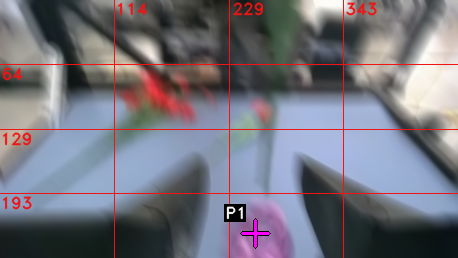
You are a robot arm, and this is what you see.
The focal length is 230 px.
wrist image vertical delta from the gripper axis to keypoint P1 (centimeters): 9 down
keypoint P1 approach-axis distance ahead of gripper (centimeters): 5
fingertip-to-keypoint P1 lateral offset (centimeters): 1 to the right
